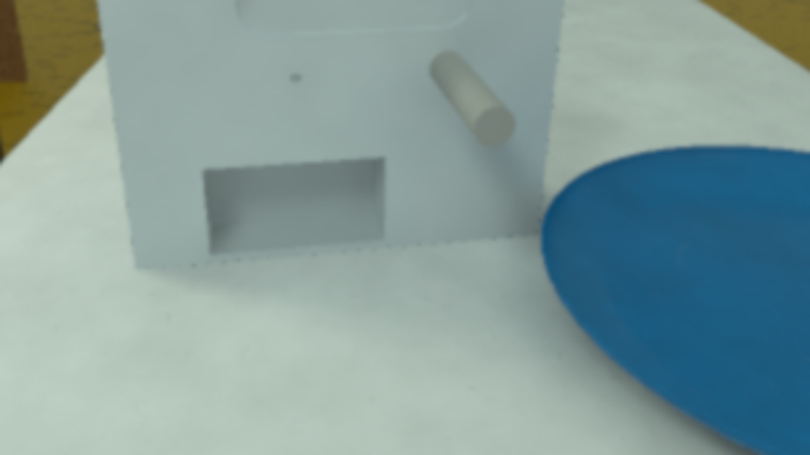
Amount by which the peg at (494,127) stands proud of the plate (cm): 7 centimeters
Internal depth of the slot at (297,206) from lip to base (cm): 3 centimeters
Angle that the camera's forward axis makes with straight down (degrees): 60 deg
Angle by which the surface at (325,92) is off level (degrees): 90 deg
